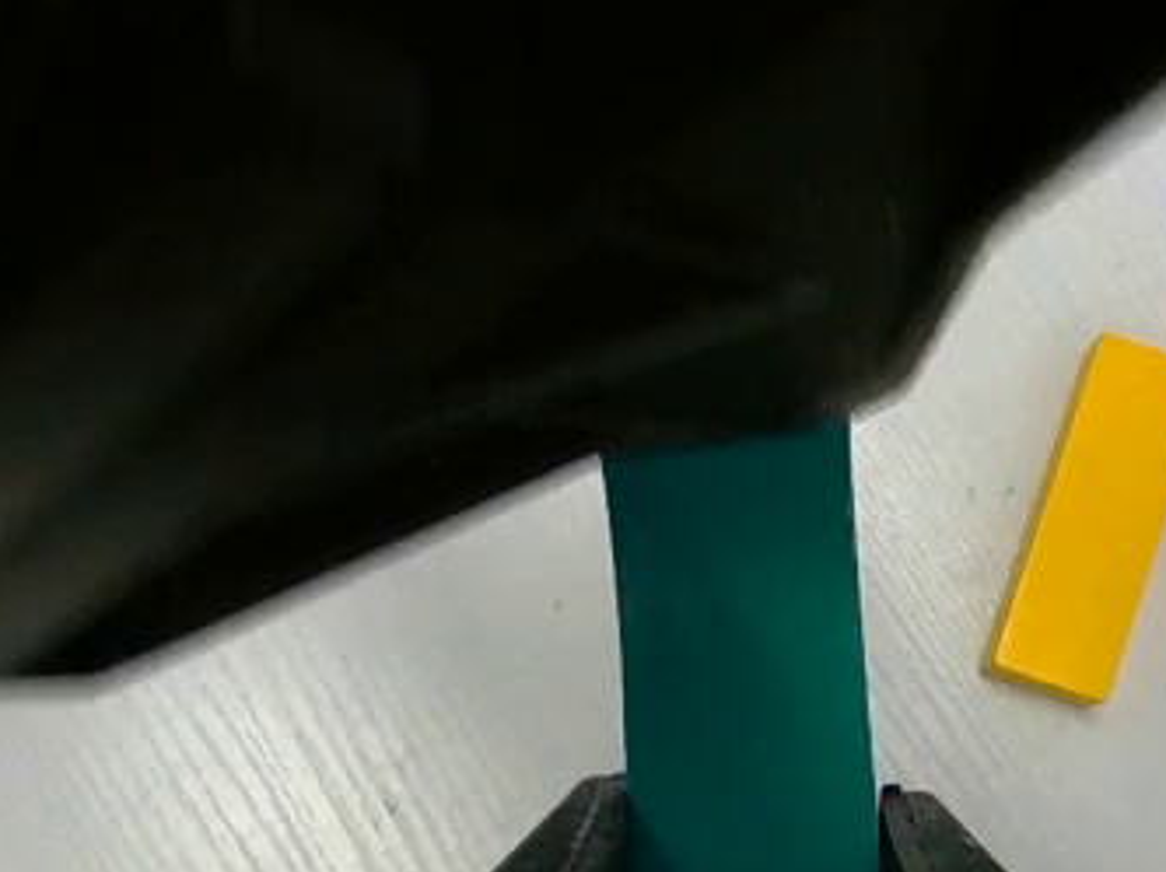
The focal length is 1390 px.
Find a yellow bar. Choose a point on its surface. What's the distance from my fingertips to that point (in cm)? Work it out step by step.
Where the fingertips would meet: pixel (755, 814), depth ~ 14.9 cm
Yellow bar: pixel (1097, 530), depth ~ 28.3 cm
Forward = object depth - fingertip depth = 28.3 - 14.9 = 13.4 cm
Right of the fingertips ~ 7.0 cm
Down from the fingertips ~ -3.9 cm
Straight-line distance = sqrt(forward**2 + right**2 + down**2) = sqrt(13.4**2 + 7.0**2 + (-3.9)**2) = 15.6 cm
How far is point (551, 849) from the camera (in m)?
0.119
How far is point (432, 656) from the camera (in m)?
0.288
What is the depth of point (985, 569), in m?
0.294
